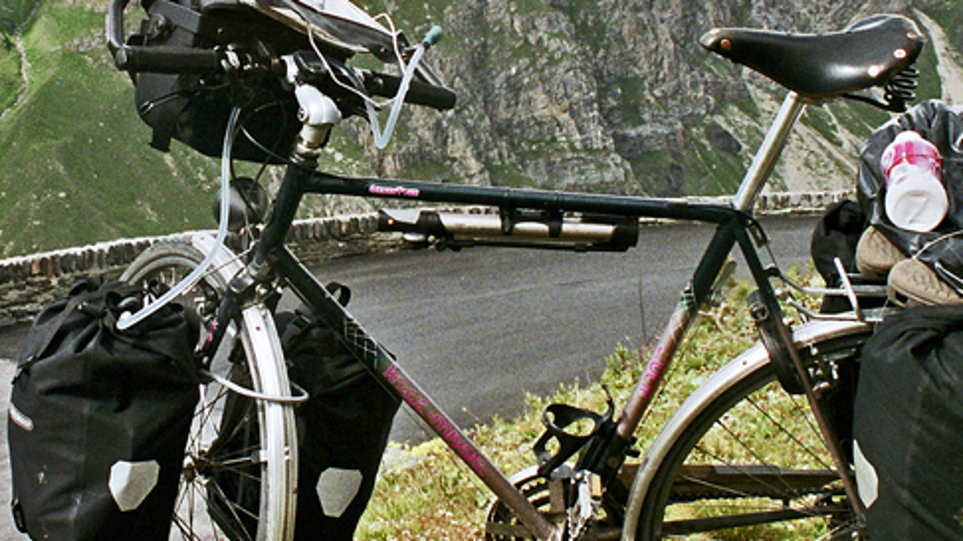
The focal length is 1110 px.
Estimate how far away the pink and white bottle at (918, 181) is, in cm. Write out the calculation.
Endpoints: (912, 130), (920, 233)
Physical size ≈ 28.1 cm
Apparent size = √((920 − 912)² + (233 − 130)²) = 103 px
Depth = focal length × physical size ÷ apparent size = 1110 × 28.1 ÷ 103 = 302.8 cm
